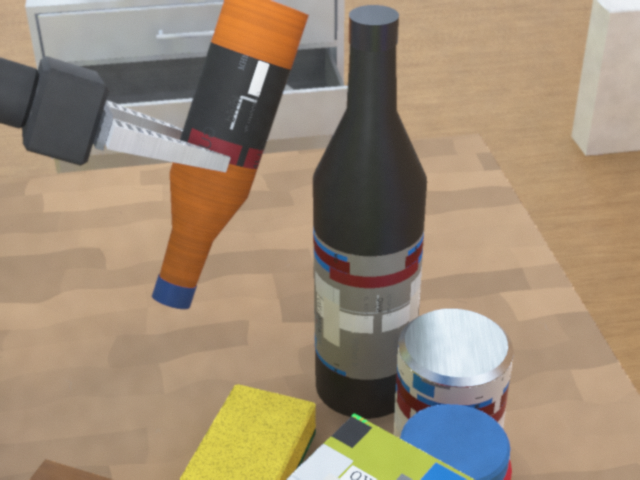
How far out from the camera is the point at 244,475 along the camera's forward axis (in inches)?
25.74

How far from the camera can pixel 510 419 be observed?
0.736 meters

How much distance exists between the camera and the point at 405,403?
0.649 meters

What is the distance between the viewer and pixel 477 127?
2.972 m

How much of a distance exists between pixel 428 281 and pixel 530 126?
220.3 centimetres

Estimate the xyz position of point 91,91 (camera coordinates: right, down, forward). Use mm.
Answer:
(-148, -96, 646)

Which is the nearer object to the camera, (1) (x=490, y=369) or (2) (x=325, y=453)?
(2) (x=325, y=453)

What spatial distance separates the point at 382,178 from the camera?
0.625 metres

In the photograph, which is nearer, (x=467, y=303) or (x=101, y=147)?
(x=101, y=147)

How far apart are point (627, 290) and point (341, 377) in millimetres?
1764

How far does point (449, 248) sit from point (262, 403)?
0.280 metres

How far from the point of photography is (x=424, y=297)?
853 mm

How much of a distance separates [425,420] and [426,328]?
0.259ft

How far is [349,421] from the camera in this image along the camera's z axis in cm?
44.2

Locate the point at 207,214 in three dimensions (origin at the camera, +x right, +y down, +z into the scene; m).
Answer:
(-0.080, -0.018, 0.708)

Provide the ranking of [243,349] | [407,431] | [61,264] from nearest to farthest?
[407,431] < [243,349] < [61,264]

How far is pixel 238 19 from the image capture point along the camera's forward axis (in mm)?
680
